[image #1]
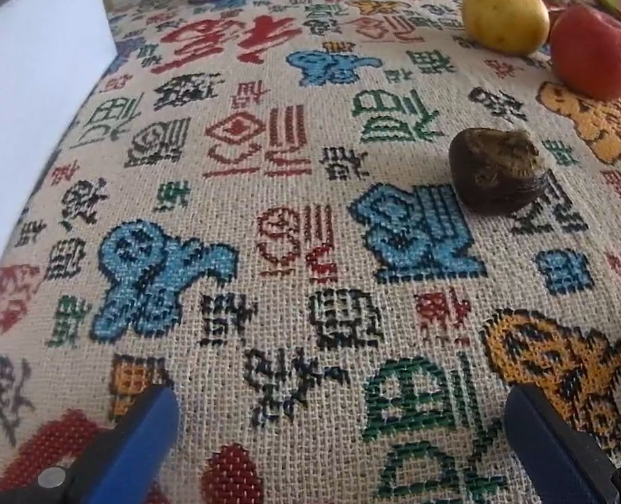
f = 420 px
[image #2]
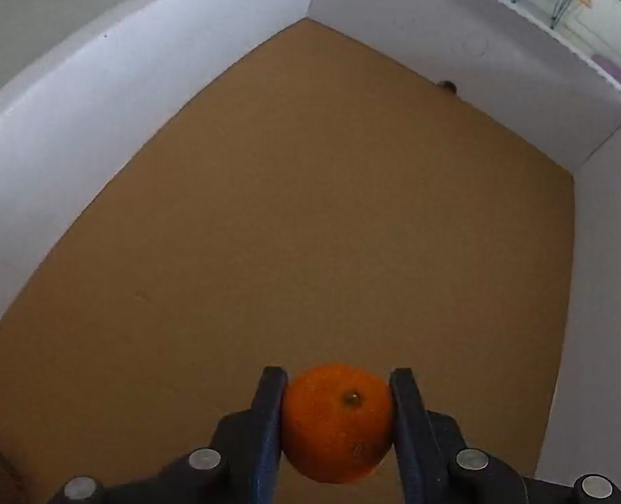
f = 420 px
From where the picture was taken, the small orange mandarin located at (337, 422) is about 0.096 m away.
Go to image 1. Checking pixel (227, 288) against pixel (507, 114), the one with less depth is pixel (227, 288).
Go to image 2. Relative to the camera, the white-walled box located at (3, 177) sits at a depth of 0.125 m.
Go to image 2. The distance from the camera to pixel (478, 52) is 0.289 m.
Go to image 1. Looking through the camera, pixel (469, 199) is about 0.151 m away.
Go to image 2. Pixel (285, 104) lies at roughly 0.270 m from the camera.
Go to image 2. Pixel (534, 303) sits 0.246 m from the camera.
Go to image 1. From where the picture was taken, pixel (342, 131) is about 0.198 m away.
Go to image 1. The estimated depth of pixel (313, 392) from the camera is 0.115 m.
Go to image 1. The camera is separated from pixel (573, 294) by 0.127 m.
